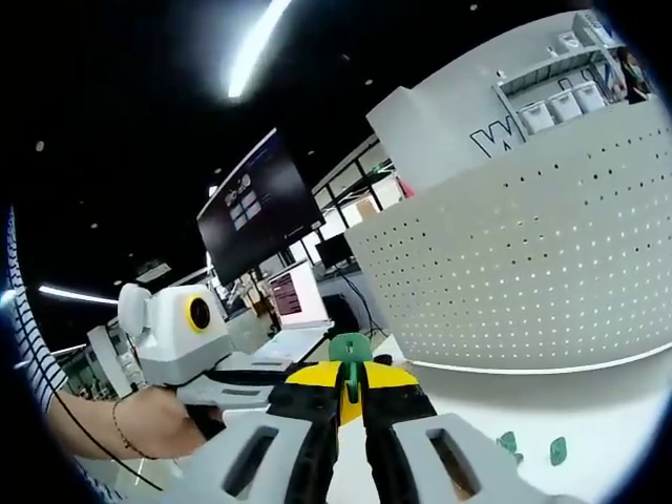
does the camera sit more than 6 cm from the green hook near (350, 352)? Yep
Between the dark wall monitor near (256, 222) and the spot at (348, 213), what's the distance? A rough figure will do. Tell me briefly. About 425 cm, straight-line.
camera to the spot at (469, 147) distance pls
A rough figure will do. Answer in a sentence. The depth is 212 cm.
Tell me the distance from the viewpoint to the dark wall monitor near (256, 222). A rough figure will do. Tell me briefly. Estimated at 70 cm.
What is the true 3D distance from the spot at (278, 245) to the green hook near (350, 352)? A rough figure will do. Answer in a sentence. That's roughly 62 cm.
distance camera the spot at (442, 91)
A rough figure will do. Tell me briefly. Roughly 198 cm.
